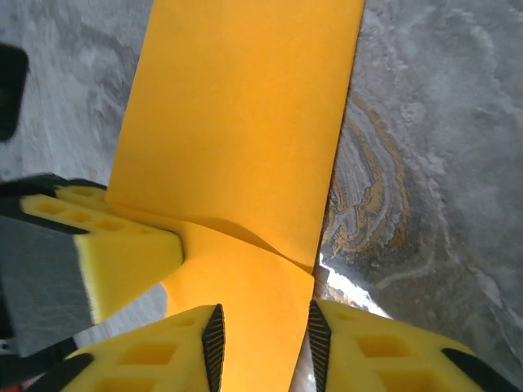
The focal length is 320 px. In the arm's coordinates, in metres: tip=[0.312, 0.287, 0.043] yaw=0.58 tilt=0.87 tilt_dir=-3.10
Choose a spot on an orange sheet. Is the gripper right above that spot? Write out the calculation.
Orange sheet: pixel (233, 120)
Where the gripper would land: (323, 292)
Gap right in the picture ≈ -0.036 m
Gap up in the picture ≈ 0.065 m
Picture right, in the arm's axes = (cos(yaw), sin(yaw)) = (cos(0.58), sin(0.58)) = (0.836, 0.548)
Picture up, in the arm's axes = (-sin(yaw), cos(yaw)) = (-0.548, 0.836)
Move = gap right · picture right + gap up · picture up = -0.036 · (0.836, 0.548) + 0.065 · (-0.548, 0.836) = (-0.066, 0.035) m
Target = tip + move = (0.312, 0.287) + (-0.066, 0.035) = (0.246, 0.322) m
Distance to move = √((-0.066)² + 0.035²) = 0.075 m
Lined up (within 0.02 m)? 0.075 ≥ 0.02, so no
